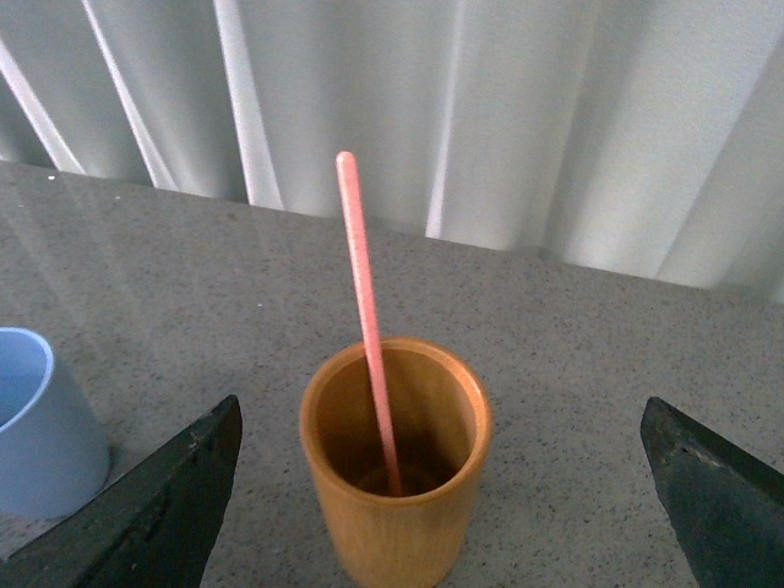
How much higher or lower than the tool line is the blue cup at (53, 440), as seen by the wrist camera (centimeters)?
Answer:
down: 12.3
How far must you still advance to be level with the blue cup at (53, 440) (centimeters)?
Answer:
10.8
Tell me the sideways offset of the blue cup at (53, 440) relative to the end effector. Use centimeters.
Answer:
left: 18.8
